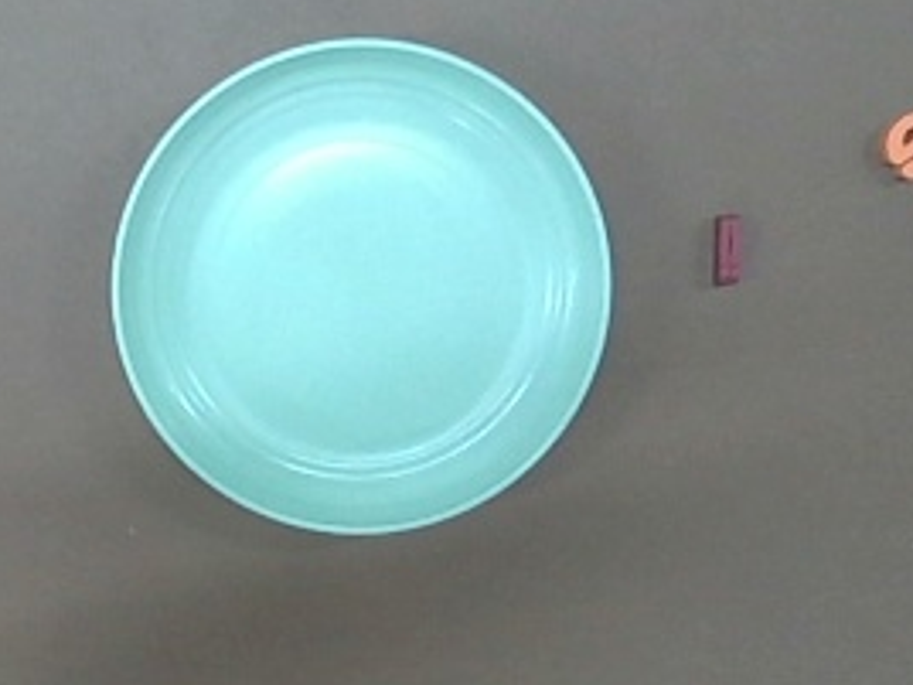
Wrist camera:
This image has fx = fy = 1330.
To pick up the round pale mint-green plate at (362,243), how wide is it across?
approx. 19.7 cm
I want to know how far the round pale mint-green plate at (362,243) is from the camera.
approx. 53.9 cm
